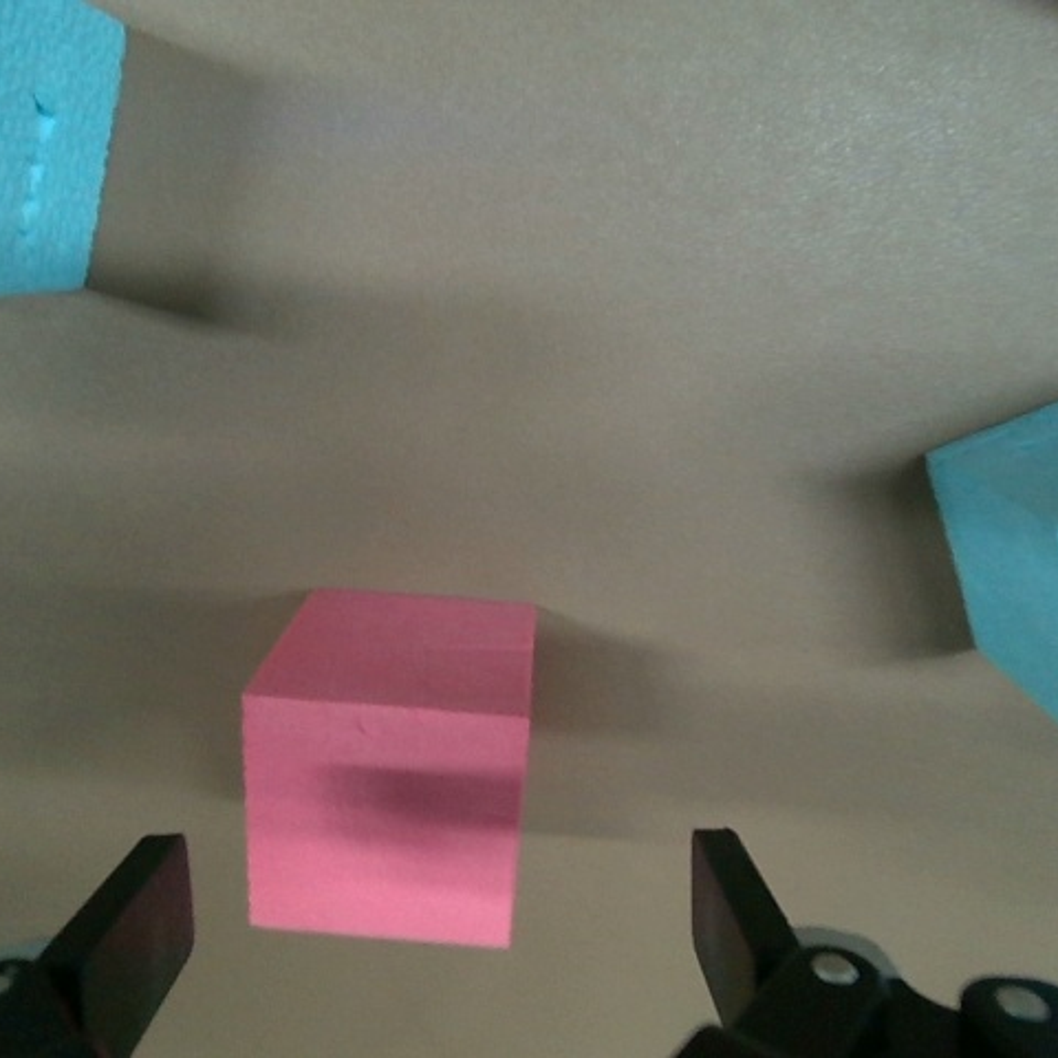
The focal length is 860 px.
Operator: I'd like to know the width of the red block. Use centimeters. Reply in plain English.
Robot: My estimate is 5.6 cm.
